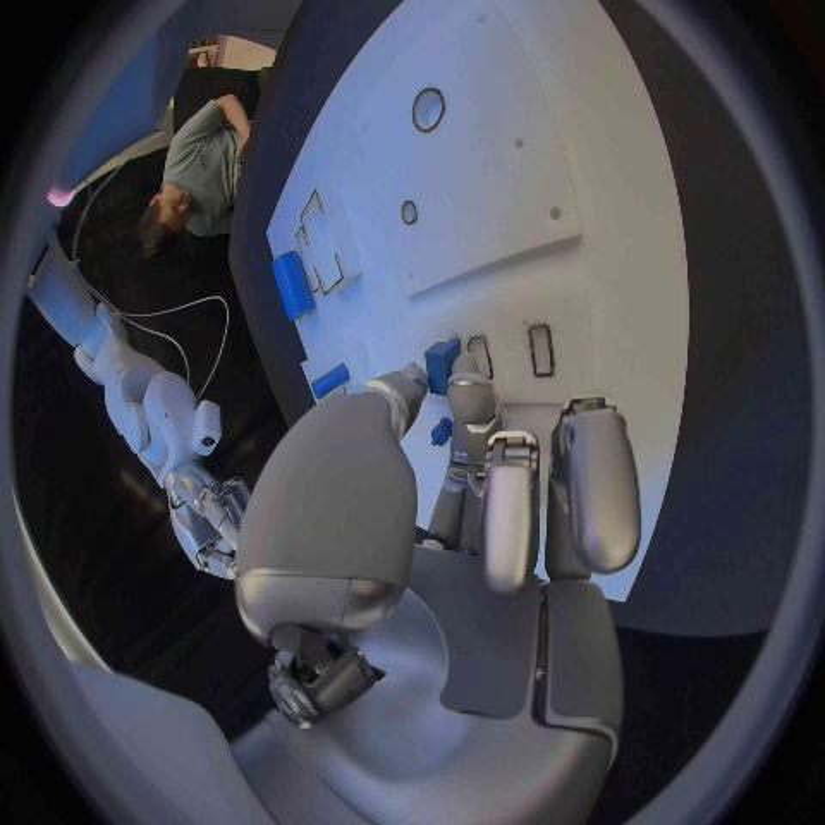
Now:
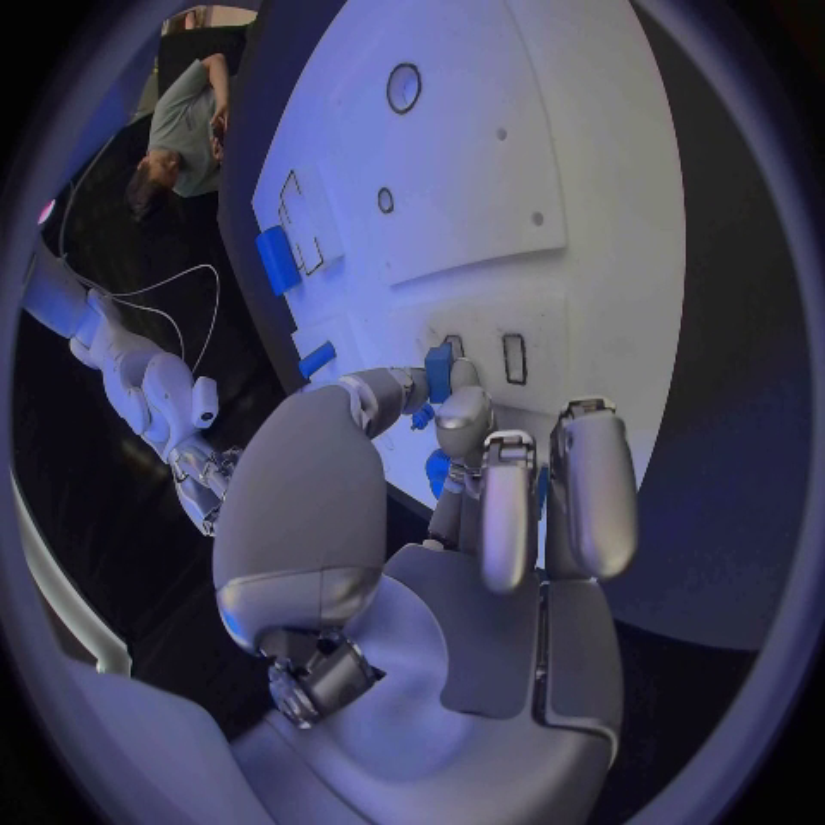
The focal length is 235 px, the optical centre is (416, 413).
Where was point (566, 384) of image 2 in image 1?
[592, 370]
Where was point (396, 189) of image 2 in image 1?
[419, 201]
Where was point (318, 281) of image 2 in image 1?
[334, 303]
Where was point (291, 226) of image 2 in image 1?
[308, 248]
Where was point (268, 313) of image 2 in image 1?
[277, 346]
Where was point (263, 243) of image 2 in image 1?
[279, 267]
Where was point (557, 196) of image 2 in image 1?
[570, 192]
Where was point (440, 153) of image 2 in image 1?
[463, 164]
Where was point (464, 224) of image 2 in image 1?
[487, 225]
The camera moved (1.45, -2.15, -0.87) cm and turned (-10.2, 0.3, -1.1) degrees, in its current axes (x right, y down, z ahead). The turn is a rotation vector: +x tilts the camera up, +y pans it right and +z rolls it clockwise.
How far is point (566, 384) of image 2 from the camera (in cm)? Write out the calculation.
Match in image 1: (592, 370)
Lens distortion: too large to triangulate
Depth by eye ≈ 10.6 cm
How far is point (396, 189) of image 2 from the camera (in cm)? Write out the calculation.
Match in image 1: (419, 201)
Lens distortion: too large to triangulate
Depth by eye ≈ 10.6 cm
